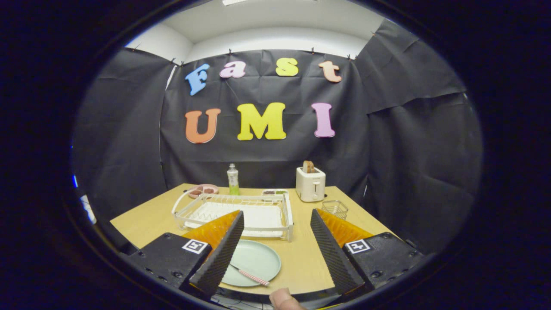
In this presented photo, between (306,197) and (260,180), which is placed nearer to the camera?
(306,197)

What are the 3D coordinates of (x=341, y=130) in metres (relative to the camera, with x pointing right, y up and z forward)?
(0.499, 0.265, 1.017)

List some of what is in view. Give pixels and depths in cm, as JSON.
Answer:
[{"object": "plate", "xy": [254, 260], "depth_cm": 25.9}, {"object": "dish rack", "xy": [261, 216], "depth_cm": 53.0}]

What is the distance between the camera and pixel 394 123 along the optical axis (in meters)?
0.652

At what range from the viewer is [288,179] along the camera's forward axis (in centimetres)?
101.3

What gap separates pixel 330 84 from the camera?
965 millimetres

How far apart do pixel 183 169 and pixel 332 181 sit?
1229 mm

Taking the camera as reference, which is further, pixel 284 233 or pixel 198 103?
pixel 198 103

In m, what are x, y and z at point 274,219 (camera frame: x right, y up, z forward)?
(-0.021, -0.278, 0.508)

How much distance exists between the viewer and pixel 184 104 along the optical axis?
890mm

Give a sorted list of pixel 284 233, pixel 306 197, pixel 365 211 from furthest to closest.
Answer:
pixel 306 197, pixel 365 211, pixel 284 233

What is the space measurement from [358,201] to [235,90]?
4.942ft

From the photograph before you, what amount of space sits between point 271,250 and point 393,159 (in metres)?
0.927

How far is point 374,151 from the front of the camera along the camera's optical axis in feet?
3.023

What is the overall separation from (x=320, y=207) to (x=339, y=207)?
0.095 metres

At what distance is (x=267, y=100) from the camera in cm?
95.2

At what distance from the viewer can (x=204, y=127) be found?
3.059ft

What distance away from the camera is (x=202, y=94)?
2.954 feet
